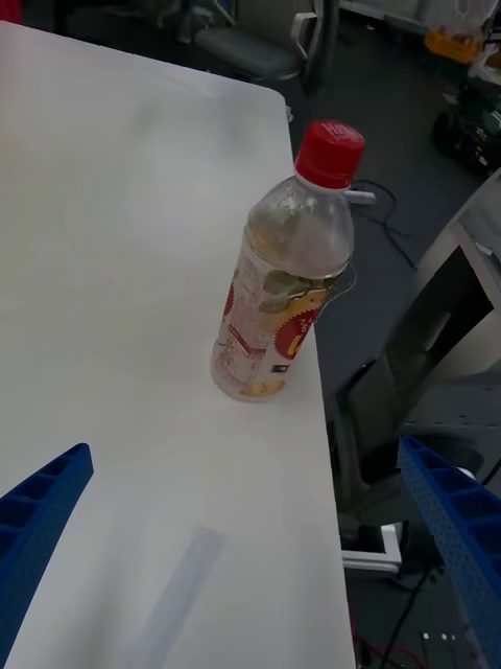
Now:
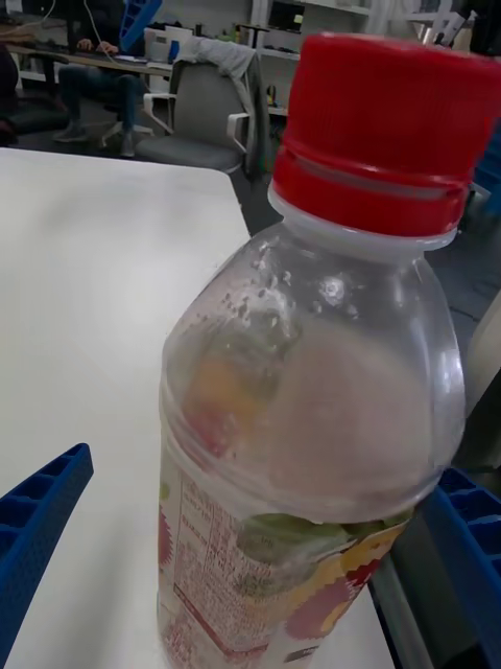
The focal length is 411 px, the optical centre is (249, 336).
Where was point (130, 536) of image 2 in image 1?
[197, 328]
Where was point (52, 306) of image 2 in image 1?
[146, 193]
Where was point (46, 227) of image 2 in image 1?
[137, 128]
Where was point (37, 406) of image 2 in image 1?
[142, 254]
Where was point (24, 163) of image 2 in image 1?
[113, 63]
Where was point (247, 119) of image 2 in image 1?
[315, 20]
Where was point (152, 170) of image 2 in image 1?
[219, 84]
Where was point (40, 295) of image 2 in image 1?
[137, 183]
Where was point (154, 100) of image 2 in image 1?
out of view
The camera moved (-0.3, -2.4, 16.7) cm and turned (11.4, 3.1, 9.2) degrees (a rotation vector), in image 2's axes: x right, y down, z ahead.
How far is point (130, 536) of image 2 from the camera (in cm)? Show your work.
Same point in image 1: (197, 328)
Lens distortion: small
Corrected for the turn = (197, 328) rotated by (-11.4, -3.1, -9.2) degrees = (179, 421)
Parallax in y = 421 - 536 = -115 px
Pixels from centre = 421 - 336 = 85 px
Depth = (focal length · move down - pixels from centre · move ahead) / parallax = (411 · (-2.4) - 85 · 16.7) / (-115) = (-986.4 - 1419.5) / (-115) = -2405.9 / (-115) = 20.9 cm
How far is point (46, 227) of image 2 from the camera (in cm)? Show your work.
Same point in image 1: (137, 128)
Lens distortion: small
Corrected for the turn = (137, 128) rotated by (-11.4, -3.1, -9.2) degrees = (98, 240)
Parallax in x = 98 - 46 = 52 px
Pixels from centre = 98 - 249 = -151 px
Depth = (focal length · move right - pixels from centre · move ahead) / parallax = (411 · (-0.3) - (-151) · 16.7) / 52 = (-123.3 - (-2521.7)) / 52 = 2398.4 / 52 = 46.1 cm
